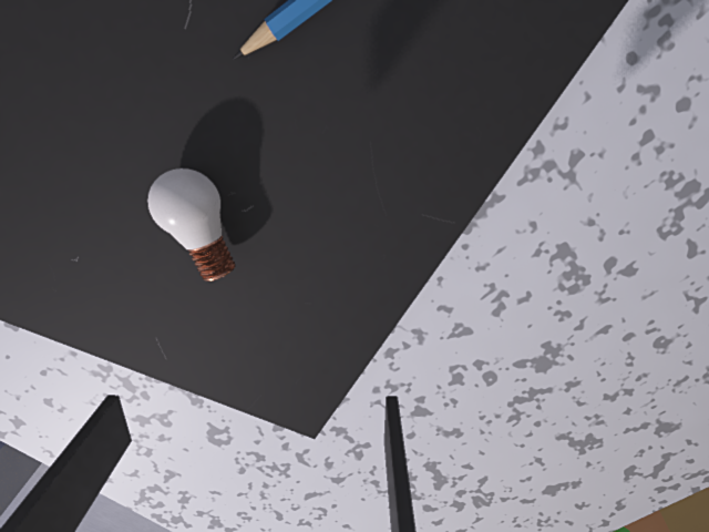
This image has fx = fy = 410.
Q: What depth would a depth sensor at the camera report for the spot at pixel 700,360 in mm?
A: 243 millimetres
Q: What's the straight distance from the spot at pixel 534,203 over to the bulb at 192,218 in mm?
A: 158 millimetres
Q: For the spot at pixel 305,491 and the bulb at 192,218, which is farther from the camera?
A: The spot at pixel 305,491
